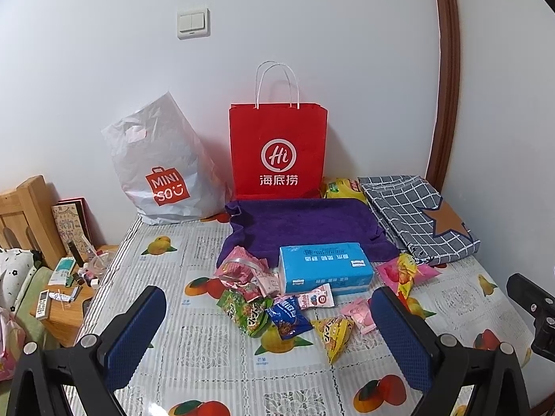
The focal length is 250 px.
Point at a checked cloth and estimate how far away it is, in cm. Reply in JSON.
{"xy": [416, 213], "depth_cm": 59.4}
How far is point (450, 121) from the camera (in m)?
0.606
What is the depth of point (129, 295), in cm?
39.5
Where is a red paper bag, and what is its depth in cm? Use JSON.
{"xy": [279, 151], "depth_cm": 56.8}
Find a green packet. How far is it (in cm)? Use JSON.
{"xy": [247, 311], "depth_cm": 34.3}
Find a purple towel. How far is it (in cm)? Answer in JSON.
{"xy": [305, 227], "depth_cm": 58.7}
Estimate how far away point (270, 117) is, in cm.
52.1
